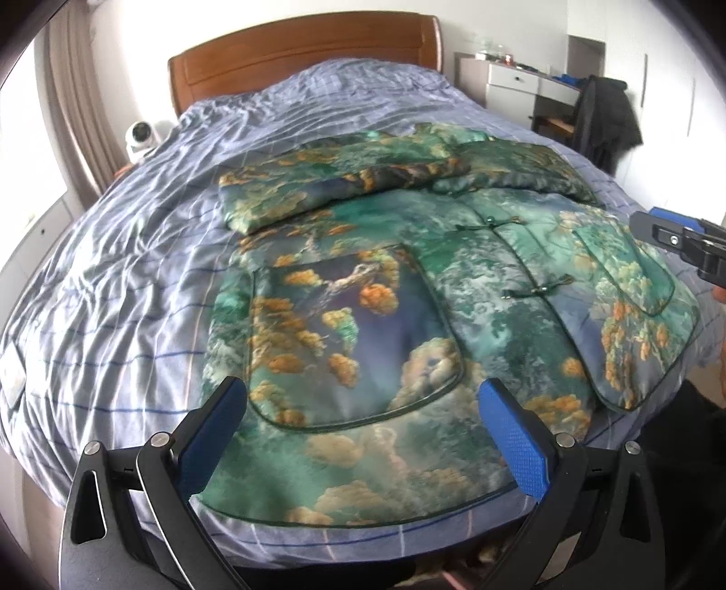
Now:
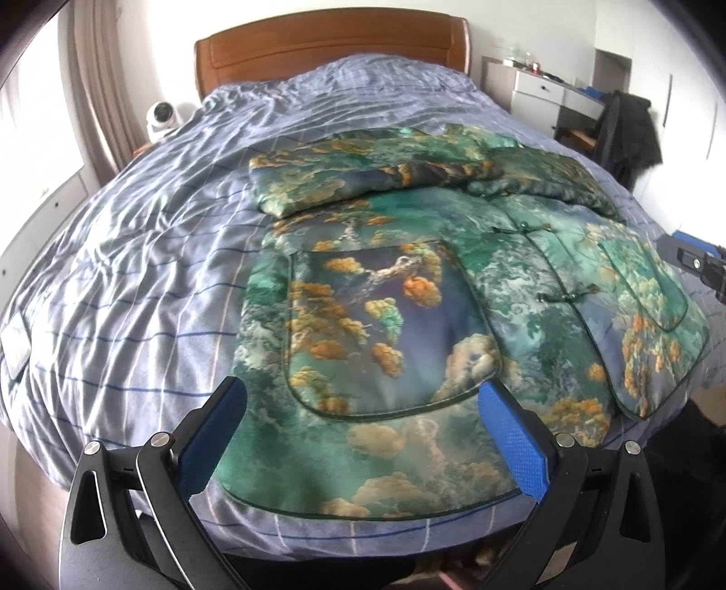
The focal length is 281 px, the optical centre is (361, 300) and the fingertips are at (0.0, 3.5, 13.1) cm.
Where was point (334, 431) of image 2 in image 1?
[293, 442]
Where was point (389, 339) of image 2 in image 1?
[345, 349]
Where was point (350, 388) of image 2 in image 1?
[306, 400]
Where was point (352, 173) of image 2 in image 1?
[314, 183]
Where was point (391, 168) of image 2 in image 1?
[353, 174]
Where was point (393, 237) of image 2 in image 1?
[352, 245]
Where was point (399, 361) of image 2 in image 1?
[355, 371]
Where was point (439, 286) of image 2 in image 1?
[396, 291]
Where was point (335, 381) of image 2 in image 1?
[292, 394]
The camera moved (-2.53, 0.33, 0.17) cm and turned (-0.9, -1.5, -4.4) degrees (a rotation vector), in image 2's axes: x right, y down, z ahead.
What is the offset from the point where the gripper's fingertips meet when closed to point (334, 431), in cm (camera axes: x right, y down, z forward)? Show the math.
In image 1: (293, 442)
Lens distortion: too large to triangulate
Depth by eye ≈ 13.7 cm
Right of the camera ≈ -1.4 cm
Down from the camera ≈ 6.9 cm
Offset = (right, down, depth) − fingertips = (-1.4, 6.9, 13.7) − (0.0, 3.5, 13.1) = (-1.4, 3.4, 0.6) cm
Is that point where the fingertips would close? no
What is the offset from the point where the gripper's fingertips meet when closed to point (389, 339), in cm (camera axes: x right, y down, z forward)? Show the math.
In image 1: (345, 349)
Lens distortion: small
With the camera's turn undone = (345, 349) rotated by (0.9, 1.5, 4.4) degrees = (349, 343)
Disparity in x = 349 − 389 = -40 px
Pixels from centre = 349 − 361 = -12 px
Depth = (focal length × move right − pixels from centre × move ahead) / disparity = (281 × (-2.53) − (-12) × 0.17) / (-40) = (-710.93 − (-2.04)) / (-40) = -708.89 / (-40) = 17.7 cm
Right of the camera = (x − centre x) × depth / focal length = (389 − 361) × 17.7 / 281 = 1.8 cm
Down from the camera = (y − centre y) × depth / focal length = (339 − 300) × 17.7 / 281 = 2.5 cm
Offset = (right, down, depth) − fingertips = (1.8, 2.5, 17.7) − (0.0, 3.5, 13.1) = (1.8, -1.0, 4.6) cm
Is that point where the fingertips would close? no
